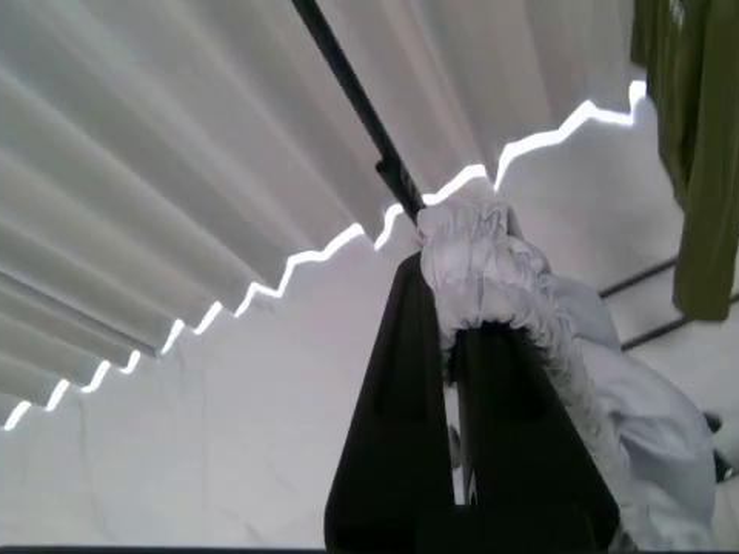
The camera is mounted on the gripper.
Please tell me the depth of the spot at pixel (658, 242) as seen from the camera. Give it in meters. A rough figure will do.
About 1.22 m.

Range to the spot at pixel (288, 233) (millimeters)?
About 1636 mm.

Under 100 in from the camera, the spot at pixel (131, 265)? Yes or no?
Yes.

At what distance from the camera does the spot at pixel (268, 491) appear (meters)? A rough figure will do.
About 1.34 m.

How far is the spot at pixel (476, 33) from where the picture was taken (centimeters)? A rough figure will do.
About 123 cm.

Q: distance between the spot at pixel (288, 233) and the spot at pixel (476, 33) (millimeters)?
About 813 mm.

